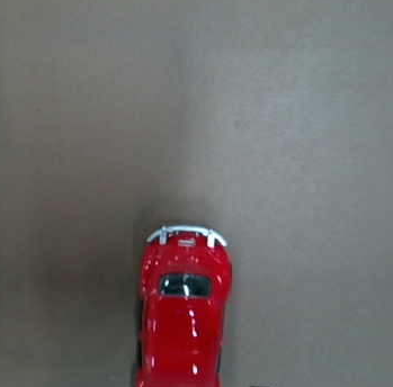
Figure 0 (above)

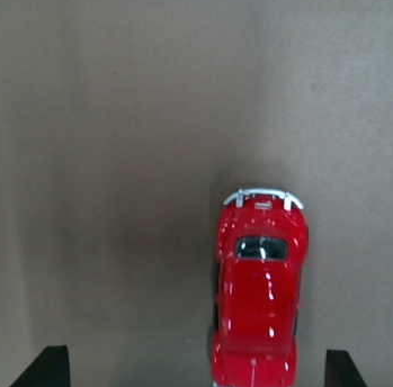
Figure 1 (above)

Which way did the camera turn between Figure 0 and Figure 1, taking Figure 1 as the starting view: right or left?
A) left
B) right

B) right

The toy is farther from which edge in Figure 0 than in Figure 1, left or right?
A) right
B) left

A) right

